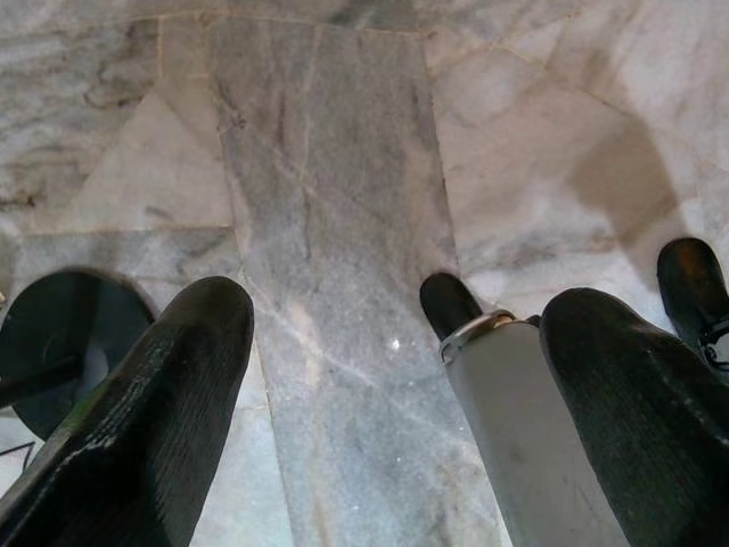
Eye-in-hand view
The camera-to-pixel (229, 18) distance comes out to sixty-seven centimetres.
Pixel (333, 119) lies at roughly sixty-six centimetres from the camera.
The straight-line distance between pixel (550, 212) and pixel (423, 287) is twenty centimetres.
